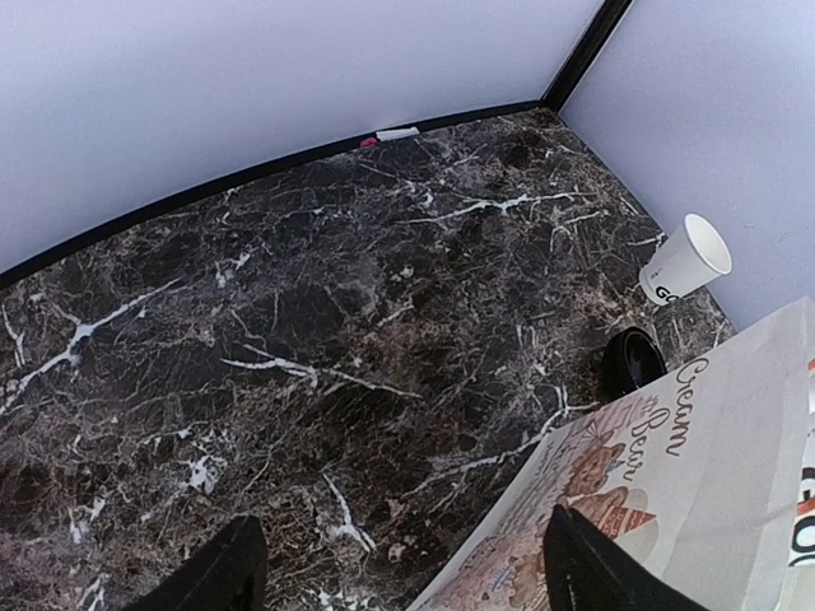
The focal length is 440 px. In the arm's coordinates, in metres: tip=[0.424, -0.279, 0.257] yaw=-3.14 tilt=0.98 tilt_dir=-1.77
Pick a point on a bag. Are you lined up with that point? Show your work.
Bag: at (683, 470)
Where the gripper would land if lowered vertically: (312, 537)
Gap right in the picture: about 0.137 m
Gap up in the picture: about 0.016 m
Picture right, in the arm's axes = (cos(yaw), sin(yaw)) = (cos(-3.14), sin(-3.14)) = (-1.000, -0.002)
Picture up, in the arm's axes = (-sin(yaw), cos(yaw)) = (0.002, -1.000)
Move = gap right * picture right + gap up * picture up = 0.137 * (-1.000, -0.002) + 0.016 * (0.002, -1.000) = (-0.137, -0.016) m
Target = tip + move = (0.424, -0.279) + (-0.137, -0.016) = (0.287, -0.295) m
Distance to move = sqrt((-0.137)^2 + (-0.016)^2) = 0.138 m
Lined up (within 0.02 m)? 0.138 >= 0.02, so no
